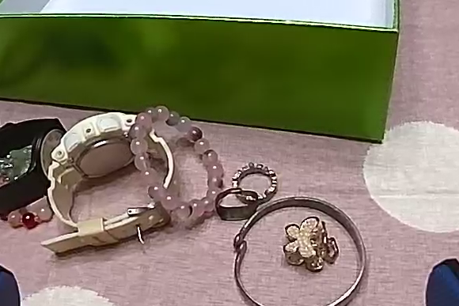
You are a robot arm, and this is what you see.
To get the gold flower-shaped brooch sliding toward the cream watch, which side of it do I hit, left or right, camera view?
Right
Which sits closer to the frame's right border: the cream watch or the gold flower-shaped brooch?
The gold flower-shaped brooch
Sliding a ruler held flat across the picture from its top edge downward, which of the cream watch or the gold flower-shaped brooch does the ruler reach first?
The cream watch
